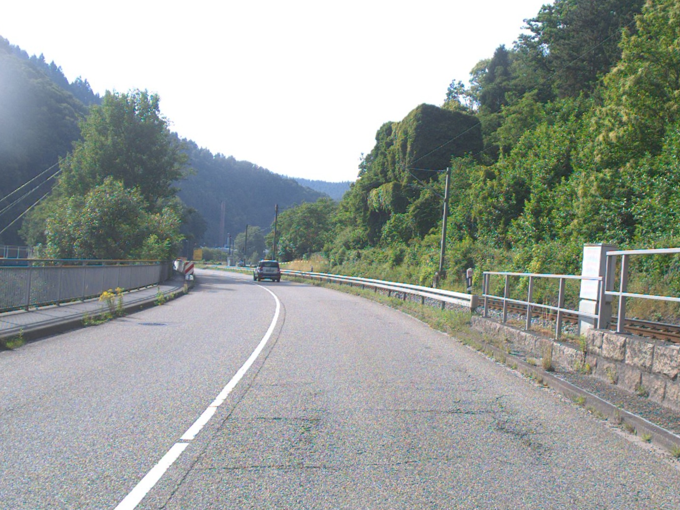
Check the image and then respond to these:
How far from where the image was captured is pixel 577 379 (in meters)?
10.3

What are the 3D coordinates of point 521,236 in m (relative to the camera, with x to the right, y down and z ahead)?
(10.25, -0.97, 44.48)

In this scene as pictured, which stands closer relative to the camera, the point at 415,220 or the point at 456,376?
the point at 456,376

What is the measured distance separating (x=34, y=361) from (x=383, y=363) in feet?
17.7

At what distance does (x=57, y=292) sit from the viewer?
21.7 meters

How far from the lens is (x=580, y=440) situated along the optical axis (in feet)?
23.1

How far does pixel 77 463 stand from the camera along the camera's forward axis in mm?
6224

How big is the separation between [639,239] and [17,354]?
2268 centimetres

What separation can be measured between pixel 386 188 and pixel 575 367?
223 ft

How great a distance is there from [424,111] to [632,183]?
4334 centimetres

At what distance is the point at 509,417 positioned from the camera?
8.28 m

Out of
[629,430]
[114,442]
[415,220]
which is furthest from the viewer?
[415,220]

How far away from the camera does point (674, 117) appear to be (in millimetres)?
38486

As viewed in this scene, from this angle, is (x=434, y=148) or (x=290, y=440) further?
(x=434, y=148)

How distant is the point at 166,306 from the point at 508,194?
25982mm

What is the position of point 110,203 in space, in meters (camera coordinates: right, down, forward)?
(-13.29, -2.84, 46.92)

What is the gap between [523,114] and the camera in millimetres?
60765

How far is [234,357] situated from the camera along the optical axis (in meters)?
13.4

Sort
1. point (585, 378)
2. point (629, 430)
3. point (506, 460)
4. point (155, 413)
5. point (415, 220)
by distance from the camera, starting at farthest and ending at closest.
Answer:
point (415, 220) → point (585, 378) → point (155, 413) → point (629, 430) → point (506, 460)

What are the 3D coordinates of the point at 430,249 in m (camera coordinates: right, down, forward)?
(7.20, -0.44, 62.75)

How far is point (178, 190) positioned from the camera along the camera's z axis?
230ft

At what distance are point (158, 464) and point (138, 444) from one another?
2.57ft
